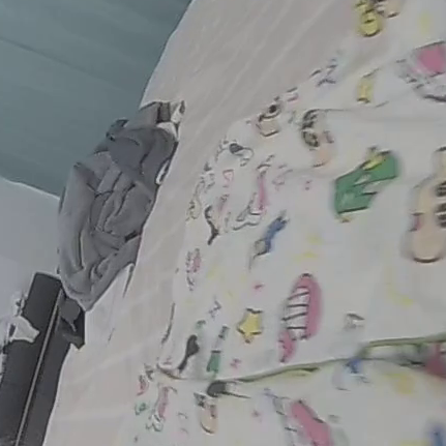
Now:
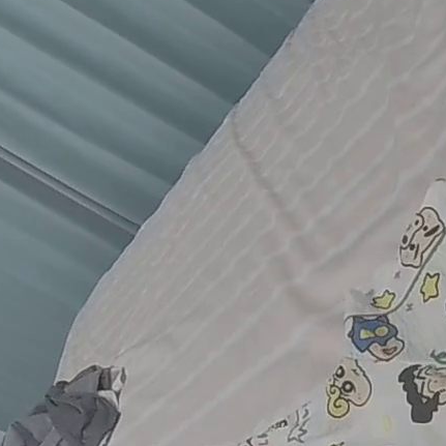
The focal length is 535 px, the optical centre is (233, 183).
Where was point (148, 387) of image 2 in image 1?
[202, 107]
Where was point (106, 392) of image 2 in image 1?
[164, 124]
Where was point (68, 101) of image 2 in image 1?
out of view
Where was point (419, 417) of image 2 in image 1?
out of view
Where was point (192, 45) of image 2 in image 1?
out of view
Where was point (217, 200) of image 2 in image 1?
out of view
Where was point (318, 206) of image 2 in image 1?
out of view
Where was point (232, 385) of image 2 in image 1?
[273, 66]
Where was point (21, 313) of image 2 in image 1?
[99, 86]
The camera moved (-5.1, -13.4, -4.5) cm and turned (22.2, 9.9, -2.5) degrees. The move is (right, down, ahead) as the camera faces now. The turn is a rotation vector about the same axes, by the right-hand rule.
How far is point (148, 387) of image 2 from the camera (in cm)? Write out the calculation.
Match in image 1: (202, 107)
Lens distortion: too large to triangulate
Estimated depth ≈ 81.8 cm
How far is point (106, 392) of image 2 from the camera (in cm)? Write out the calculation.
Match in image 1: (164, 124)
Lens distortion: too large to triangulate
Estimated depth ≈ 94.0 cm
